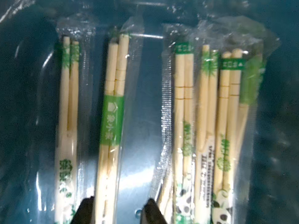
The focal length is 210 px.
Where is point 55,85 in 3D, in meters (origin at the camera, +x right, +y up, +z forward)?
(-0.052, 0.014, 0.105)

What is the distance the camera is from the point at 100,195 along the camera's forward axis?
121 mm

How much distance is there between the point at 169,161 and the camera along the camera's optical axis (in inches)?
5.20

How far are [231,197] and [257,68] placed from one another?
72mm

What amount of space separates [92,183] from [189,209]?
6.1 centimetres

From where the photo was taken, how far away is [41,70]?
102 mm

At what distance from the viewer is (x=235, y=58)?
0.392 feet

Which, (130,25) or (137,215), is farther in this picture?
(137,215)

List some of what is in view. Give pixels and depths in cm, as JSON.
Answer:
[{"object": "paired disposable chopsticks", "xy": [112, 119], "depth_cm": 11.4}]

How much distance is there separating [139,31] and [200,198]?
3.89 inches

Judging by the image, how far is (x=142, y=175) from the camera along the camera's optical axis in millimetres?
131

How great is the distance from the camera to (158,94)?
0.12 meters

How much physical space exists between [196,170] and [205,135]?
0.02 m

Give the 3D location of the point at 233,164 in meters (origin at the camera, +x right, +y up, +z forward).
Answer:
(0.046, -0.028, 0.133)

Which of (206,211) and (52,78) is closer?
(52,78)

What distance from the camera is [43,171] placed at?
11.2 cm

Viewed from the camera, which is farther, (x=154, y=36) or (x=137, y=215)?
(x=137, y=215)

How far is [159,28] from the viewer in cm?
11.3
